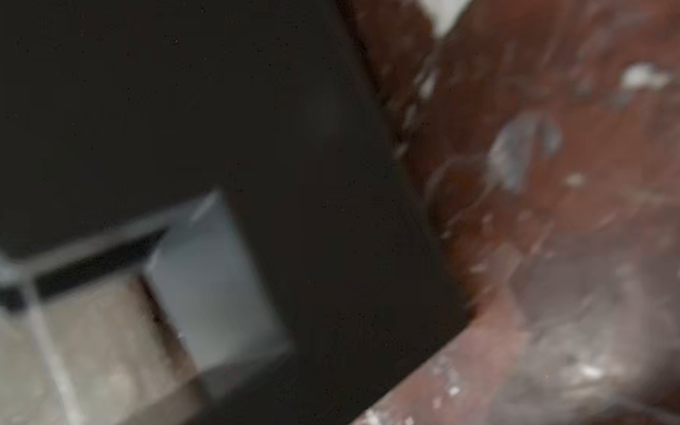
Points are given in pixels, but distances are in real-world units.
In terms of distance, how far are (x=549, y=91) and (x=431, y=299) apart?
3.4 cm

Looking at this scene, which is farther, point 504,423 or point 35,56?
point 504,423

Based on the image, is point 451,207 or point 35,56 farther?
point 451,207

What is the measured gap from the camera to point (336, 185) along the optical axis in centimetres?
7.6

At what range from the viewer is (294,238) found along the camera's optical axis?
71 mm

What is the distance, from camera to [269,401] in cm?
6.6

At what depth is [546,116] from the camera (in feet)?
0.223

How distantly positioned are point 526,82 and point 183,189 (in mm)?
45

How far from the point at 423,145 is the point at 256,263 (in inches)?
1.39

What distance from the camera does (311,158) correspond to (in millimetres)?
74

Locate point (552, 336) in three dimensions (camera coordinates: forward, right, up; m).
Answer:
(0.074, 0.033, -0.018)

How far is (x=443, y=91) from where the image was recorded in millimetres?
81

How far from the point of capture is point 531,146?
0.071 metres

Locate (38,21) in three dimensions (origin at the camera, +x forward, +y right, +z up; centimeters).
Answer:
(6.0, -3.0, 1.7)

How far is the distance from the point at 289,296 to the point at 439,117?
36 mm

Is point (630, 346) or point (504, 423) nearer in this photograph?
point (630, 346)

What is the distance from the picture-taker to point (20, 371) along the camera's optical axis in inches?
7.75
